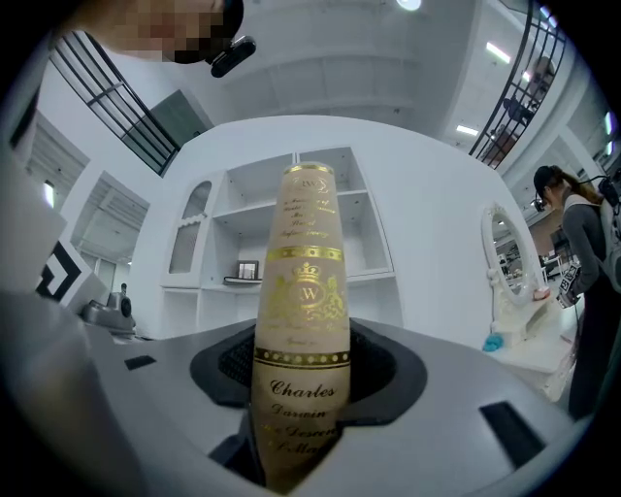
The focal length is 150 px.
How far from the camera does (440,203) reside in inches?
27.54

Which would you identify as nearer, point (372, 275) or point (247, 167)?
point (372, 275)

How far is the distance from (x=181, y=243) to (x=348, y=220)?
82.0 centimetres

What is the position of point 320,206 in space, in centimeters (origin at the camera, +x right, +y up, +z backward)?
(0.8, 2.9, -10.5)

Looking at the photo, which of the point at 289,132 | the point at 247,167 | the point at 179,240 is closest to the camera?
the point at 179,240

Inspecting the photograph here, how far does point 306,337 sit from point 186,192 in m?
1.04

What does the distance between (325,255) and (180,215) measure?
90.4 centimetres

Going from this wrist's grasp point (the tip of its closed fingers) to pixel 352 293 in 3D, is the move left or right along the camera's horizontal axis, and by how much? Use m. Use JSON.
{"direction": "right", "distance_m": 0.198}

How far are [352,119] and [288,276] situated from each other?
1738 millimetres

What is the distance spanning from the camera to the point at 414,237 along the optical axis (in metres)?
0.66

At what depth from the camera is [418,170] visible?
813 mm

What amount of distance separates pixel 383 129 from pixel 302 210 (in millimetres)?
1571

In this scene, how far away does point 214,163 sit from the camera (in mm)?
1186

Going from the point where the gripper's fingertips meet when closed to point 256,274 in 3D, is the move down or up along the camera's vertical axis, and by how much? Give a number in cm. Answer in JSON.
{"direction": "down", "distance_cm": 8.8}

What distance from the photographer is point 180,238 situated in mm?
581

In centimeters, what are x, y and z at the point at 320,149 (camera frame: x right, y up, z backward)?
(5.5, 47.7, -64.0)

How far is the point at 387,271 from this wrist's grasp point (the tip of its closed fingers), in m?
0.38

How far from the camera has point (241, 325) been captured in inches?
3.35

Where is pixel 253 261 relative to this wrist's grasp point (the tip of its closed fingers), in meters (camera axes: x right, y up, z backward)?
(-0.281, -0.027, -0.620)

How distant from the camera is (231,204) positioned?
74.1 cm

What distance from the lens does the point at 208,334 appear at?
6.5 centimetres

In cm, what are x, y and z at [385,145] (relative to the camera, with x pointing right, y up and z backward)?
(60.4, 80.2, -94.8)

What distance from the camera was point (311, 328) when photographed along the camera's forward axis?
71 millimetres

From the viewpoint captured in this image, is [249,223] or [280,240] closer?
[280,240]

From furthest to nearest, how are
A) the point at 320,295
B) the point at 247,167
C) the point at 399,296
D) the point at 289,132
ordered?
the point at 289,132 > the point at 247,167 > the point at 399,296 > the point at 320,295

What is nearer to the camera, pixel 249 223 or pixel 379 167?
pixel 249 223

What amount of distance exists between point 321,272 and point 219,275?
0.66 m
